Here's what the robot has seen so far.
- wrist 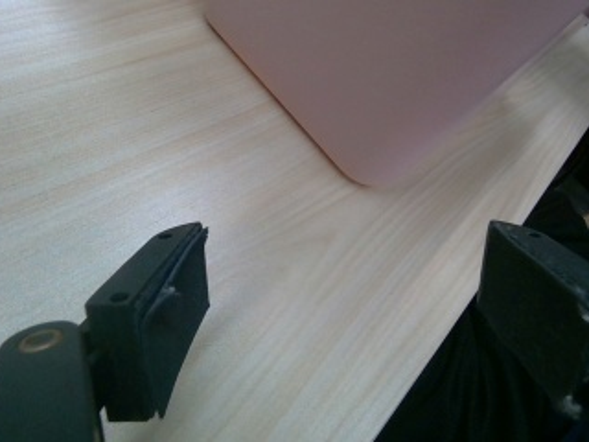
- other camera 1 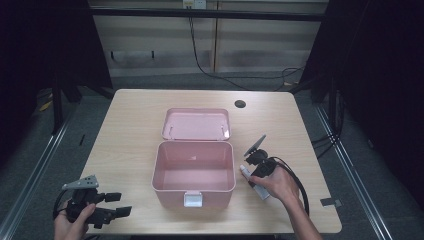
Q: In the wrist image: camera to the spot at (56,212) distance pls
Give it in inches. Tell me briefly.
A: The camera is 5.9 in from the spot at (56,212).
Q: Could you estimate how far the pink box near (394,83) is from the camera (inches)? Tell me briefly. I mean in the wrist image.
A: Somewhere near 6.5 in.
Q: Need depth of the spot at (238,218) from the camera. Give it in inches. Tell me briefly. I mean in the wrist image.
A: About 7.0 in from the camera.
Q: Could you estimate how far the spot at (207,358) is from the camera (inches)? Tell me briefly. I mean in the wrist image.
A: Depth: 5.7 in.
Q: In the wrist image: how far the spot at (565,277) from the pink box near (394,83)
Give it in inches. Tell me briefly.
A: I'd say 4.6 in.
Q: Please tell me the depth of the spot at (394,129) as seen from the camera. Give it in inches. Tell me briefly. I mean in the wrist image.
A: 7.0 in, roughly.
